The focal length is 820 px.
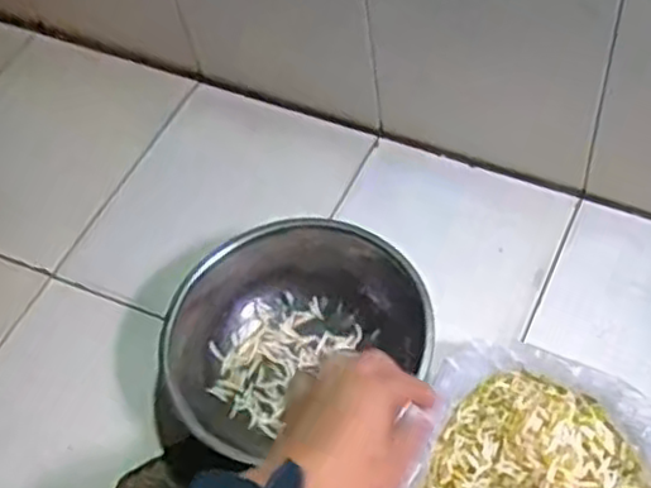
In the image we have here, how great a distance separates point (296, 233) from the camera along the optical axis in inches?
26.02

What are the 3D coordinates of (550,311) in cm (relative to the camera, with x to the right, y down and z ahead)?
(18.4, 5.5, 65.2)

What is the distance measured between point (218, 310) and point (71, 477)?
0.178 metres

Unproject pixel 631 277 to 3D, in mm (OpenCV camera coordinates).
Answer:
(255, 28, 659)

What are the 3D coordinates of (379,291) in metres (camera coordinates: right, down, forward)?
(0.045, 0.040, 0.669)

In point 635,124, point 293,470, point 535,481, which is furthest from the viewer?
point 635,124

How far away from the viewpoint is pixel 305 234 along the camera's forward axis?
663 mm

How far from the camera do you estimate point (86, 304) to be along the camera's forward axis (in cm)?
67.7

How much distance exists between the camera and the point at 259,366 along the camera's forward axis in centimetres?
65.4

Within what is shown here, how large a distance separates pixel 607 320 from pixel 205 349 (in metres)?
0.322

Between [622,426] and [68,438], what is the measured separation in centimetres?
42.7

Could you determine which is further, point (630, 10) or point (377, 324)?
point (377, 324)

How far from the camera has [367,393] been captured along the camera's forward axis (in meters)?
0.465

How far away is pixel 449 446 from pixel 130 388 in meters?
0.274

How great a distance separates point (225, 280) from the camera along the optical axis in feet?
2.128

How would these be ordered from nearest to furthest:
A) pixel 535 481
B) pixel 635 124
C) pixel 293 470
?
pixel 293 470, pixel 535 481, pixel 635 124

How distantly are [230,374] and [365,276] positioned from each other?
13.5 centimetres

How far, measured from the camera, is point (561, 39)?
594 millimetres

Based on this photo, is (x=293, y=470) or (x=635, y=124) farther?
(x=635, y=124)

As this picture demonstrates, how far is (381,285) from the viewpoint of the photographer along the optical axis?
2.198ft

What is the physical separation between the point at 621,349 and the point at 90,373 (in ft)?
1.399

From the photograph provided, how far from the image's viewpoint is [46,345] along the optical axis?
0.665m

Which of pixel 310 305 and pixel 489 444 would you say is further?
pixel 310 305
